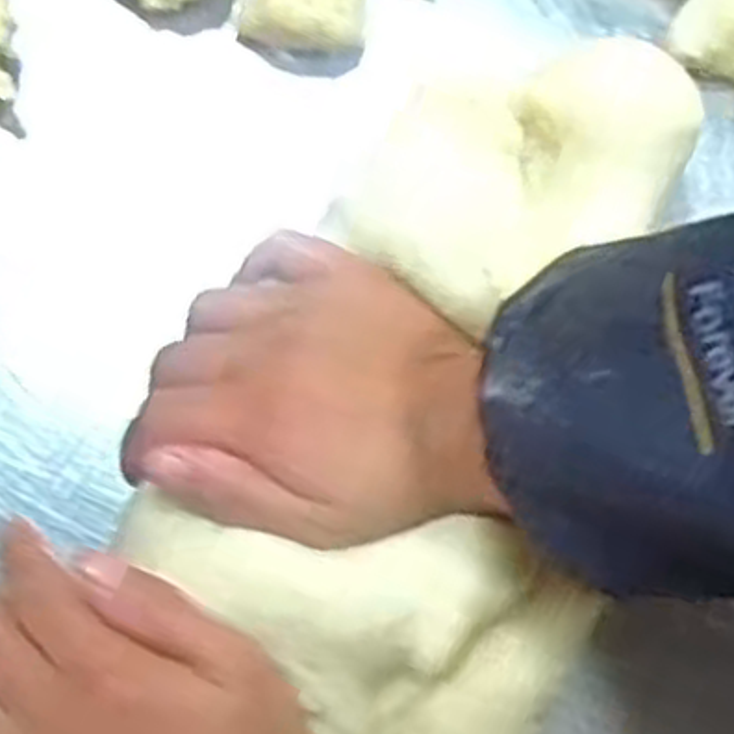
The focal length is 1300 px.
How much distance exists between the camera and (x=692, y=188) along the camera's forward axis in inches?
19.29

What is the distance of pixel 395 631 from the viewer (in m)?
0.376

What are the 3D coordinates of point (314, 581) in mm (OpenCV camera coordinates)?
(-15, 61, 374)

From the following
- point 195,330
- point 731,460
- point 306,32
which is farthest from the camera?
point 306,32

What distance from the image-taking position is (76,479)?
1.476 feet

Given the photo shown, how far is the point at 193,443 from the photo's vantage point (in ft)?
1.260

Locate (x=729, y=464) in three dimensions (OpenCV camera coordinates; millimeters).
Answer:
(81, 22, 295)

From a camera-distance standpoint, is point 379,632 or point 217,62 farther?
point 217,62

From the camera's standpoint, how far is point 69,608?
1.208 ft

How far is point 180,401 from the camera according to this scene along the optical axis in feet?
1.304

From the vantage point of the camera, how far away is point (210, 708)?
35.6 centimetres

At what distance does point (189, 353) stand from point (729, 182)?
0.701 ft

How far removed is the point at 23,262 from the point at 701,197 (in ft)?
0.826

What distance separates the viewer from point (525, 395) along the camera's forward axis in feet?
1.085

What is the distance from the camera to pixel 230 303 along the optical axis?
0.422 metres

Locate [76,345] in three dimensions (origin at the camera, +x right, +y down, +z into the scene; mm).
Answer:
(-104, -8, 463)

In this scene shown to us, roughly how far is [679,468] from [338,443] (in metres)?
0.111

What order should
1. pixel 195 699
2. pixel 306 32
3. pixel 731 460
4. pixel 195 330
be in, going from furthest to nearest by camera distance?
pixel 306 32, pixel 195 330, pixel 195 699, pixel 731 460

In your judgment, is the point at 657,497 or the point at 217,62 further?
the point at 217,62

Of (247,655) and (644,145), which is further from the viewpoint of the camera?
(644,145)

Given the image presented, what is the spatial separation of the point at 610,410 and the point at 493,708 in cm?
10.9

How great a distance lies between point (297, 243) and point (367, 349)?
0.052 metres

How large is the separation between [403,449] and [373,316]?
0.044m
